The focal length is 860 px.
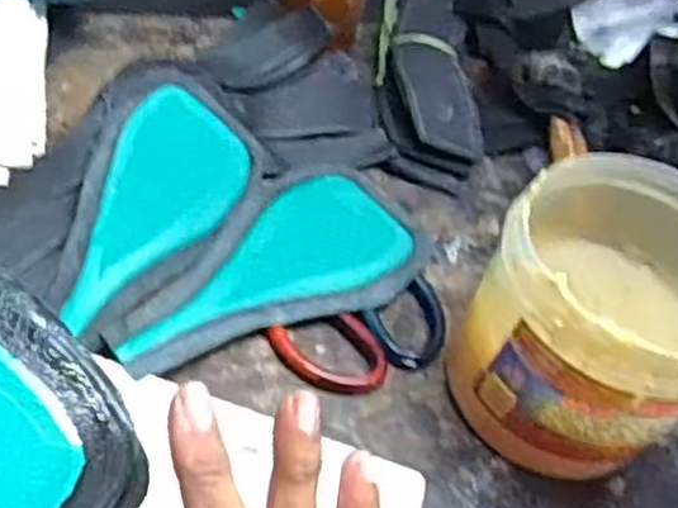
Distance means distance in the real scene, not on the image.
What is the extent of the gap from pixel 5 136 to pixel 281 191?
18.0cm

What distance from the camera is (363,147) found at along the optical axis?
0.598 metres

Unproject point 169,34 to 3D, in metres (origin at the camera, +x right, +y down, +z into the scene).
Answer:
(-0.134, -0.171, 0.651)

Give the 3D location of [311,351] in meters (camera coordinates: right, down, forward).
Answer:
(-0.020, 0.055, 0.500)

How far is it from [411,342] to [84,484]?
0.291 meters

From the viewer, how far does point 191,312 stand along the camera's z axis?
1.561 ft

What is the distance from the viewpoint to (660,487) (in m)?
0.501

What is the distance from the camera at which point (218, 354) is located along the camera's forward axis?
484mm

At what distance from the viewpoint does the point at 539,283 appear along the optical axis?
1.315ft

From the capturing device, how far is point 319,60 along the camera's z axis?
63.3 cm

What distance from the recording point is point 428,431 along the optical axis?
48.5 centimetres

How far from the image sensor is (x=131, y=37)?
0.639 metres

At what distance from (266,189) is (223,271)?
0.074 m

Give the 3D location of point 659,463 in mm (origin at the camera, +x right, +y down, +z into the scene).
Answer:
(164, 110, 508)

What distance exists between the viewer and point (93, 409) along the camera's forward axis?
25.8cm

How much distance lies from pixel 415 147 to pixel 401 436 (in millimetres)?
211
